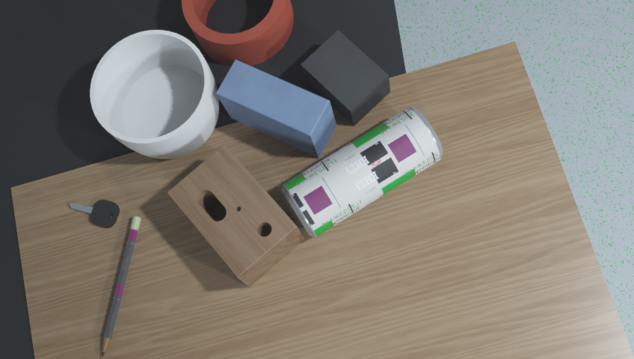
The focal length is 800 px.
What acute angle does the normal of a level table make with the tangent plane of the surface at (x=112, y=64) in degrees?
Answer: 1
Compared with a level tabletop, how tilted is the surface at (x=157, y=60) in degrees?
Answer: 81
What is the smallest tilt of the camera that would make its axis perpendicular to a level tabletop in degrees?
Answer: 18
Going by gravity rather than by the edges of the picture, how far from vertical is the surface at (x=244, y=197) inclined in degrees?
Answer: 90
